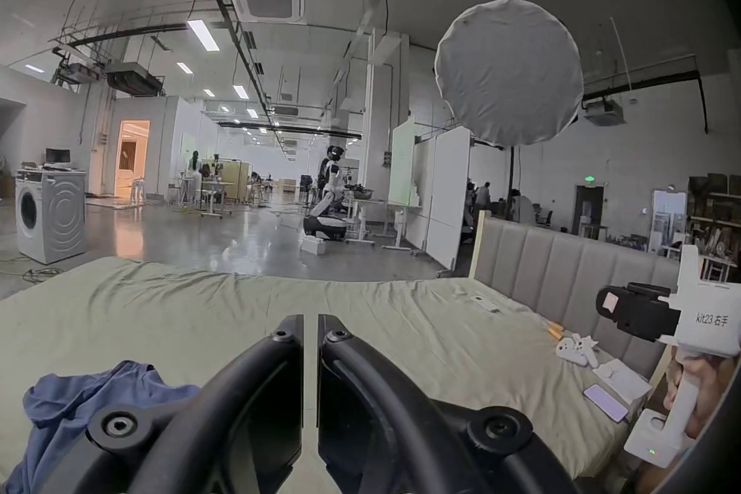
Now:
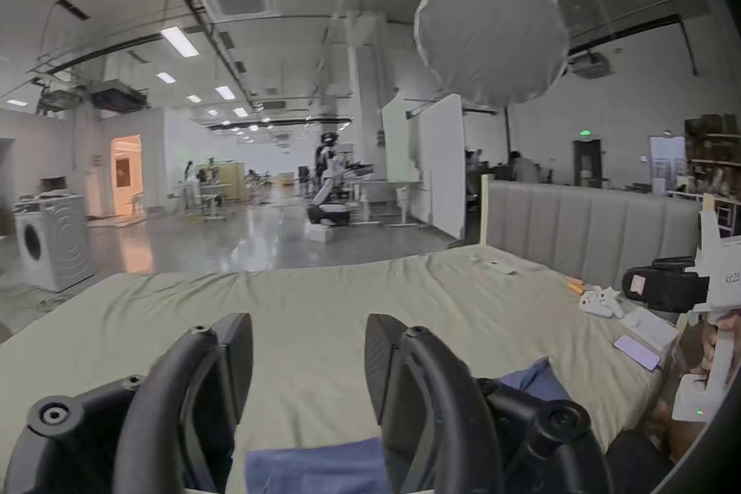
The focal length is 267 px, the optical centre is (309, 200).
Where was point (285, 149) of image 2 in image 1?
[291, 156]
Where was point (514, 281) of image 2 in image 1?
[495, 319]
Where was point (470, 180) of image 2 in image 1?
[469, 212]
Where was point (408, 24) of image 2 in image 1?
[430, 49]
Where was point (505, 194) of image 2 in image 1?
[499, 232]
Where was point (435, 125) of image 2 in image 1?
[442, 155]
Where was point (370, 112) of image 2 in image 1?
[380, 131]
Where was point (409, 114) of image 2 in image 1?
[418, 139]
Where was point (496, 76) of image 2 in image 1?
[507, 116]
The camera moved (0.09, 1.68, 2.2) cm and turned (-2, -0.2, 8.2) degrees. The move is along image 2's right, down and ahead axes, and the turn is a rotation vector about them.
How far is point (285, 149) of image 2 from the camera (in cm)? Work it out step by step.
Same point in image 1: (291, 156)
Lens distortion: small
With the camera's turn undone = (291, 156) rotated by (2, 0.2, -8.2) degrees = (285, 149)
Disparity in x = 285 - 285 = 0 px, too small to triangulate
Depth by eye ~ 774.5 cm
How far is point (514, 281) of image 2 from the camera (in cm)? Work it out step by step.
Same point in image 1: (495, 319)
Lens distortion: too large to triangulate
Depth by eye ~ 78.2 cm
